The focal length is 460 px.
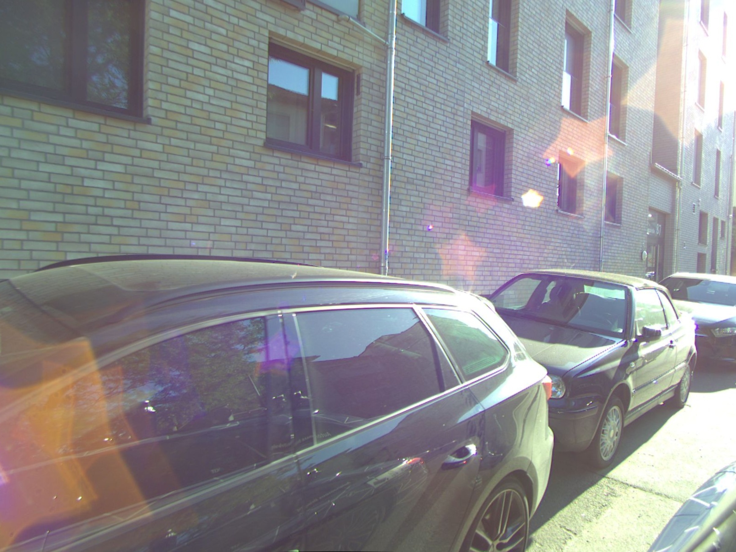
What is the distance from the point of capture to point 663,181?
15326 mm

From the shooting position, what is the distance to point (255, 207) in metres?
5.01

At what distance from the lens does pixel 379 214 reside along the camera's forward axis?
6.26 m

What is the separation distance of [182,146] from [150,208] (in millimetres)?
703

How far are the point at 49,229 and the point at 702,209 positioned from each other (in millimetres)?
21786

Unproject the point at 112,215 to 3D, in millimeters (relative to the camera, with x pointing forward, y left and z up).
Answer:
(4044, 2345, 538)

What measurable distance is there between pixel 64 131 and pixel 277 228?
7.34ft

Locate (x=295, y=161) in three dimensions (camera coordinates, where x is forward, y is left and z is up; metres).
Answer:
(5.36, 0.87, 1.31)

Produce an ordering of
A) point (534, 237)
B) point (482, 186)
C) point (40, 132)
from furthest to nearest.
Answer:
point (534, 237) → point (482, 186) → point (40, 132)

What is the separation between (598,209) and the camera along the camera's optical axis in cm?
1147

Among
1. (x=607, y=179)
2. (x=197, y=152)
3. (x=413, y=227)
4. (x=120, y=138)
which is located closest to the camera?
(x=120, y=138)

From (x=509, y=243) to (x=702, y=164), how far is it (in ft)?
49.7

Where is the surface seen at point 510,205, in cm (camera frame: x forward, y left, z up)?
(857, -260, 124)

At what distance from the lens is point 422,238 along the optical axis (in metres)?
6.92

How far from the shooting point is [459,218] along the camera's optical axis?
7484mm

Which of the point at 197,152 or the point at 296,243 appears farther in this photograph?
the point at 296,243

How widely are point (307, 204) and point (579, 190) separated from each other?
7984mm

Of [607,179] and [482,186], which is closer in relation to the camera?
[482,186]

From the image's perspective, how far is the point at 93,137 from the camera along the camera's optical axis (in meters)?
3.92

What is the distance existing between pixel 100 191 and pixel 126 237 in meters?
0.45

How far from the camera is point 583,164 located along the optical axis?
10.9m

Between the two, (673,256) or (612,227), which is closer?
(612,227)

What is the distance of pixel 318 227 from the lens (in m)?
5.60
